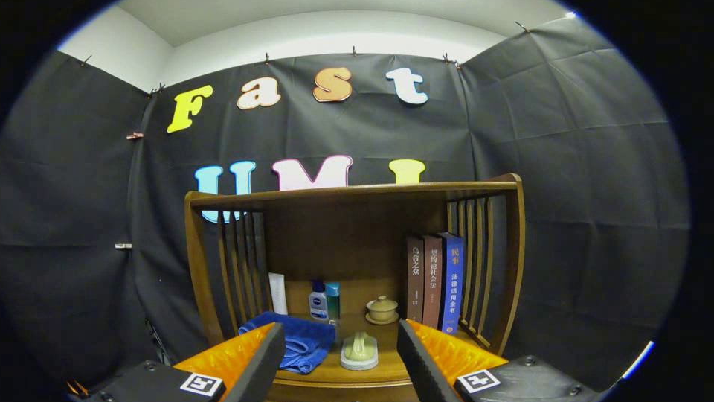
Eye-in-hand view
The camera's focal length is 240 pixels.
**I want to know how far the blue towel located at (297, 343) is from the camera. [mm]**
376

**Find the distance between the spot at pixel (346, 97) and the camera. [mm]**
1086

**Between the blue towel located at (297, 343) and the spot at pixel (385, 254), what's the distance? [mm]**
377

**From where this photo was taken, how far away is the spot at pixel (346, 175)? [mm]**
989

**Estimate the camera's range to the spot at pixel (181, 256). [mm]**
917

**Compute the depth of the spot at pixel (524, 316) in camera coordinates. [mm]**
739

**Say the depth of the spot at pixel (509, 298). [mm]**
320

